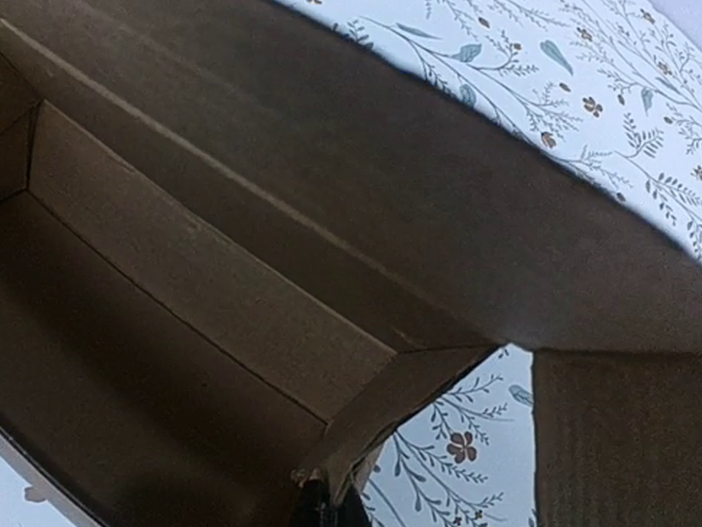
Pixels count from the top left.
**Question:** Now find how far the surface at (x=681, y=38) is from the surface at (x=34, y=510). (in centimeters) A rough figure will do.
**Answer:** I'd say 60 cm.

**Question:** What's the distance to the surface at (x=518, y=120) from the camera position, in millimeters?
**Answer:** It's 271 mm away.

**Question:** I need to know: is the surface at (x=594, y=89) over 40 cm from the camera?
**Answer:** no

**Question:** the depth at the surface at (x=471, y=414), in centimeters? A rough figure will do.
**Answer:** Estimated at 20 cm.

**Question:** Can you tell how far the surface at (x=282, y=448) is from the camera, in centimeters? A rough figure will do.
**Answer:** It's roughly 18 cm from the lens.

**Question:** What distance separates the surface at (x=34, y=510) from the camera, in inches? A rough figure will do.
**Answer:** That's 6 in.

